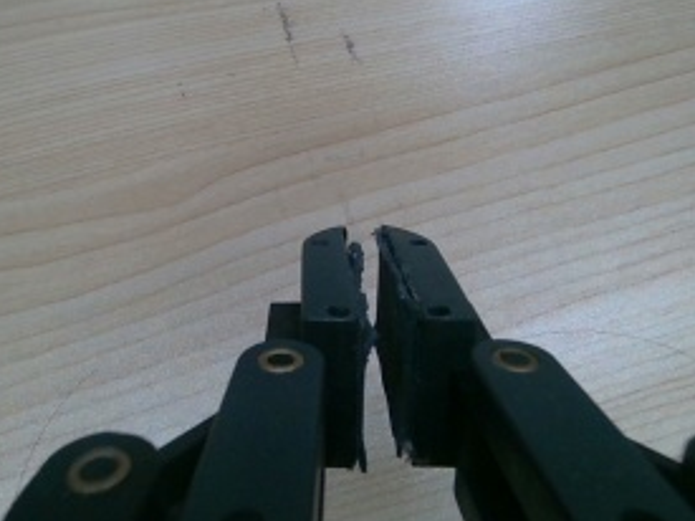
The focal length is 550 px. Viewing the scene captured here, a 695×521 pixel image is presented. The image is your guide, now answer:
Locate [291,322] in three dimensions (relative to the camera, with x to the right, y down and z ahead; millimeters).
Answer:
(-9, 10, 88)

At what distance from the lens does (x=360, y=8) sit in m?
0.21

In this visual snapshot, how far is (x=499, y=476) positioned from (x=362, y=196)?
112 mm

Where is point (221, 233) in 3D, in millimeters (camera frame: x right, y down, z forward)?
(-38, -8, 164)

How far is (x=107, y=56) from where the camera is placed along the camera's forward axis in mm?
198

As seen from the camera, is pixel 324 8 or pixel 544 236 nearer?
pixel 544 236

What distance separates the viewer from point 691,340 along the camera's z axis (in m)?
0.15

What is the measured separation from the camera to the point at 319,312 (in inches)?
3.19

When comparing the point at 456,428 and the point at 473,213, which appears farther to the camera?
the point at 473,213

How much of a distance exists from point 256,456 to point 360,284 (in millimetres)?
43

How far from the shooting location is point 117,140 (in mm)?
180

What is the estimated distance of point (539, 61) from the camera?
198mm

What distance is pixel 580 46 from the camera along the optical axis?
202mm

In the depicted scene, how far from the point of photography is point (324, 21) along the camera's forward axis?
207 mm

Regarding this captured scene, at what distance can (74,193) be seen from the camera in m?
0.17

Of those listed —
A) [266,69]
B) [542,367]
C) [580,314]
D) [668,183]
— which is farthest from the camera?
[266,69]

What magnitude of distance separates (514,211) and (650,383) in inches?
2.30

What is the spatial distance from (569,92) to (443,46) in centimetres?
4.7

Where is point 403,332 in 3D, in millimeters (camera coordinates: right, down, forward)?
(8, 11, 83)

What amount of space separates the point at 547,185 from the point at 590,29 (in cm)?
7.6

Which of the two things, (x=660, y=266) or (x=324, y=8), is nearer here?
(x=660, y=266)

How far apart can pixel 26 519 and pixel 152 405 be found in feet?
0.31

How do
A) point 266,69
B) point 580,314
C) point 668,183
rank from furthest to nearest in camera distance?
point 266,69 > point 668,183 > point 580,314
